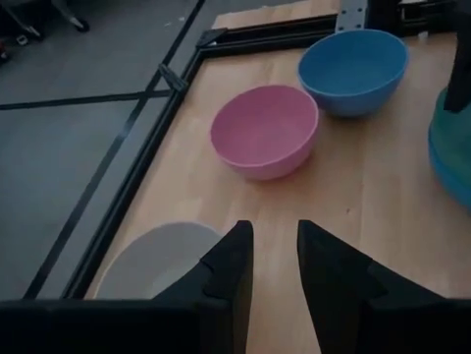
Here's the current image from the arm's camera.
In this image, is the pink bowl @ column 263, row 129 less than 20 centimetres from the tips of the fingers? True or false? false
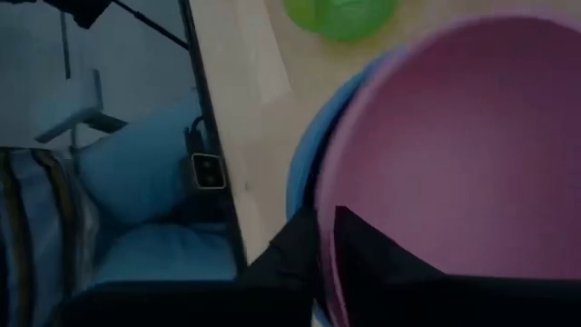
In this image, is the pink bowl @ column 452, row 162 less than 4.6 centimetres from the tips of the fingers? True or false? false
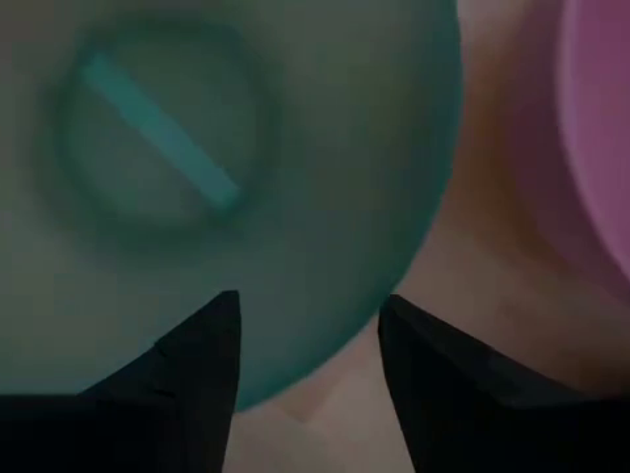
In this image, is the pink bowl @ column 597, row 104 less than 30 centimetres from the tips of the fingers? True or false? true
